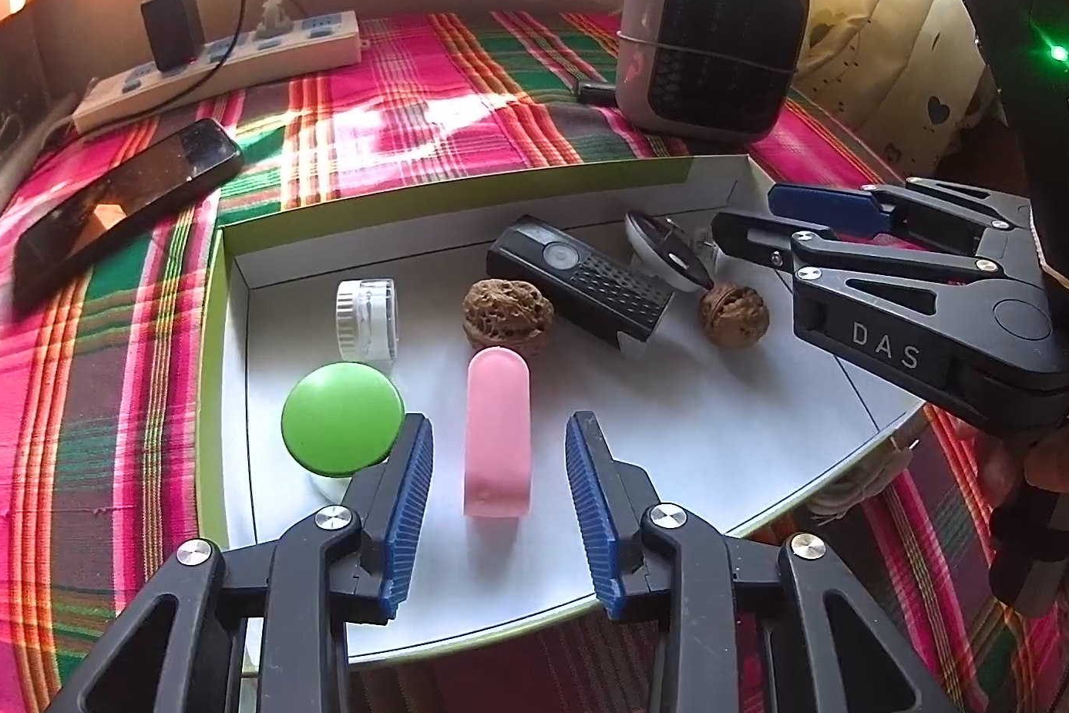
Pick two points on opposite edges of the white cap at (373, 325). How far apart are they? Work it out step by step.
Real size ≈ 1.9 cm
Opposite edges: (336, 327), (396, 325)
Size in the image = sqrt((396 - 336)^2 + (327 - 325)^2) = 60 px
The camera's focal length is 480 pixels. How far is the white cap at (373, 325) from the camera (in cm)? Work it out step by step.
Distance = focal length * real size / size in the image = 480 * 1.9 / 60 = 15.2 cm
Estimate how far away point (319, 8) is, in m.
0.398
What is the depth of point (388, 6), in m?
0.418
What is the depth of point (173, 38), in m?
0.263
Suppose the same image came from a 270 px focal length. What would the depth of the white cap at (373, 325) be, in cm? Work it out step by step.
Distance = focal length * real size / size in the image = 270 * 1.9 / 60 = 8.6 cm
